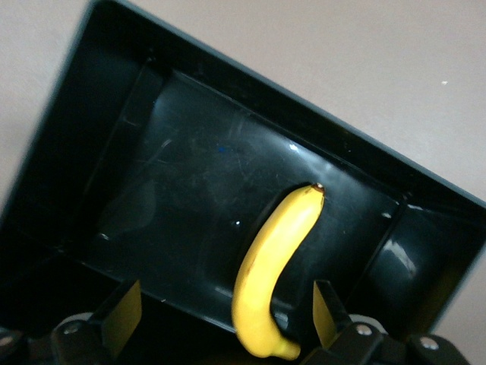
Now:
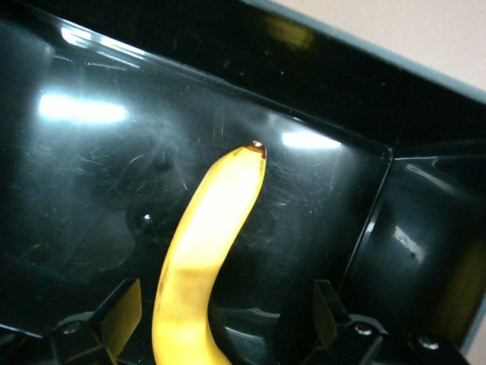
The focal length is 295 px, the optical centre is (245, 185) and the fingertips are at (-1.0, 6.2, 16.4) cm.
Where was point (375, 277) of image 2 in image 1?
[383, 282]
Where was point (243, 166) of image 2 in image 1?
[310, 201]
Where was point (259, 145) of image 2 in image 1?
[320, 186]
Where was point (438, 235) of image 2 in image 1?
[429, 260]
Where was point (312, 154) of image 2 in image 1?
[352, 193]
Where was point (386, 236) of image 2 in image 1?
[393, 256]
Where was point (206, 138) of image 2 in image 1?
[282, 174]
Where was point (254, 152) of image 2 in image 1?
[318, 192]
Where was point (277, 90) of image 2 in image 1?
[338, 153]
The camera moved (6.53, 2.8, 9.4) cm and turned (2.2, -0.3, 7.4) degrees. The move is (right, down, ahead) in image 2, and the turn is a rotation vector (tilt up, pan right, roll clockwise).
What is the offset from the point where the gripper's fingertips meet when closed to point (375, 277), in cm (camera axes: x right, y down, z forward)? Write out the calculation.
Match in image 1: (383, 282)
Lens distortion: small
Corrected for the turn = (383, 282) rotated by (-2.2, 0.3, -7.4) degrees = (399, 276)
Parallax in x = 399 - 375 = 24 px
Pixels from centre = 399 - 245 = 154 px
Depth = (focal length · move right - pixels from centre · move ahead) / parallax = (295 · 6.53 - 154 · 9.4) / 24 = (1926.35 - 1447.6) / 24 = 478.75 / 24 = 19.9 cm
Right of the camera = (x - centre x) · depth / focal length = (375 - 245) · 19.9 / 295 = 8.8 cm
Down from the camera = (y - centre y) · depth / focal length = (277 - 185) · 19.9 / 295 = 6.2 cm
Offset = (right, down, depth) - fingertips = (8.8, 6.2, 19.9) - (-1.0, 6.2, 16.4) = (9.8, 0.0, 3.5) cm
Is that point where the fingertips would close? no
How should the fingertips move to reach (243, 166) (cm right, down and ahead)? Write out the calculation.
Match in image 1: (310, 201)
Lens distortion: small
Corrected for the turn = (310, 201) rotated by (-2.2, 0.3, -7.4) degrees = (314, 204)
Parallax in x = 314 - 243 = 71 px
Pixels from centre = 314 - 245 = 69 px
Depth = (focal length · move right - pixels from centre · move ahead) / parallax = (295 · 6.53 - 69 · 9.4) / 71 = (1926.35 - 648.6) / 71 = 1277.75 / 71 = 18.0 cm
Right of the camera = (x - centre x) · depth / focal length = (243 - 245) · 18.0 / 295 = -0.1 cm
Down from the camera = (y - centre y) · depth / focal length = (166 - 185) · 18.0 / 295 = -1.2 cm
Offset = (right, down, depth) - fingertips = (-0.1, -1.2, 18.0) - (-1.0, 6.2, 16.4) = (0.9, -7.4, 1.6) cm
Is that point where the fingertips would close? no
